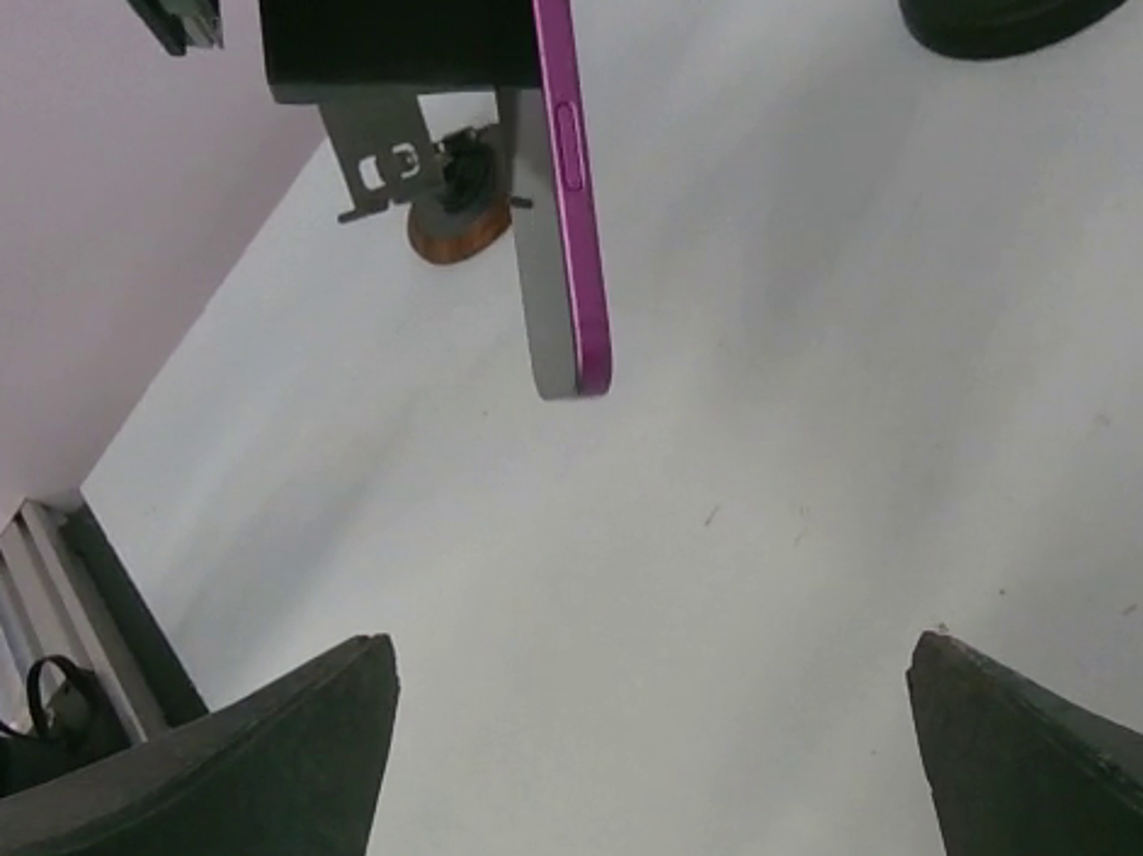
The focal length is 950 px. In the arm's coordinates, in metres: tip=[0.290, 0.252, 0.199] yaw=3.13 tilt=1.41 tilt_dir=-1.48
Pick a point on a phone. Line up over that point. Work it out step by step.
Phone: pixel (547, 170)
Where the gripper would land: (963, 845)
Offset right in the image ≈ -0.018 m
Offset up in the image ≈ 0.108 m
Image right, in the arm's axes = (cos(yaw), sin(yaw)) = (cos(3.13), sin(3.13)) = (-1.000, 0.012)
Image up, in the arm's axes = (-sin(yaw), cos(yaw)) = (-0.012, -1.000)
Move = offset right × image right + offset up × image up = -0.018 × (-1.000, 0.012) + 0.108 × (-0.012, -1.000) = (0.017, -0.108) m
Goal = tip + move = (0.290, 0.252) + (0.017, -0.108) = (0.307, 0.144) m
Distance to move = √(0.017² + (-0.108)²) = 0.109 m
Lined up already (within 0.02 m)? 0.109 ≥ 0.02, so no
